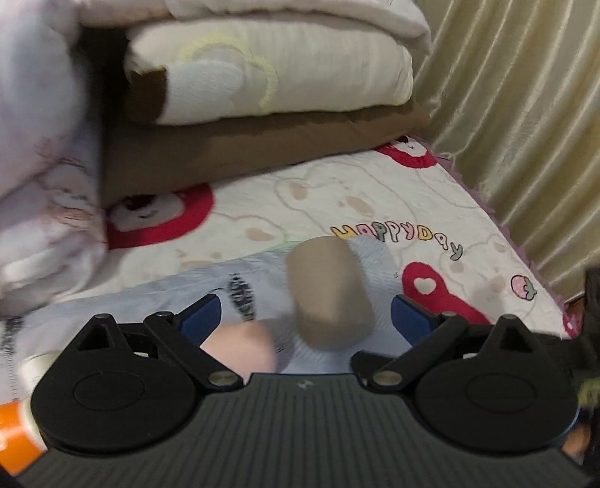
Locate the pink cup and estimate the distance from the camera (inches). Format: JSON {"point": [243, 345], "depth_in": 8.5}
What distance separates the spot at pixel [66, 279] from the camera? In inches, please. Format: JSON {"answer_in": 9.3}
what depth is the taupe cup at
In inches, please. Format: JSON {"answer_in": 10.1}
Any curtain in view? Format: JSON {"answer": true}
Give me the depth of the spot at pixel [384, 224]. In inches, please. Format: JSON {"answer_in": 17.5}
